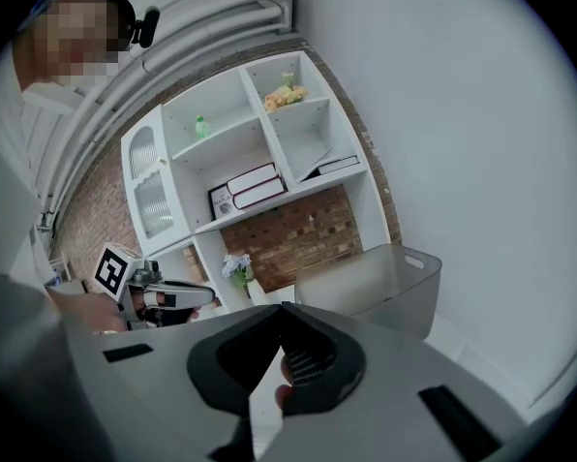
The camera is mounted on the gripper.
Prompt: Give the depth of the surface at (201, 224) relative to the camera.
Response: About 0.566 m.

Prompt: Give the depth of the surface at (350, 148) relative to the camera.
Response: About 0.497 m.

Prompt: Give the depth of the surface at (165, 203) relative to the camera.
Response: About 0.466 m.

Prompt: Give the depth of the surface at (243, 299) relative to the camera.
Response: About 0.693 m.

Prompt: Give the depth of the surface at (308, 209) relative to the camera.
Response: About 0.794 m.

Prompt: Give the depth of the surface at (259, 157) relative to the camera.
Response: About 0.693 m.

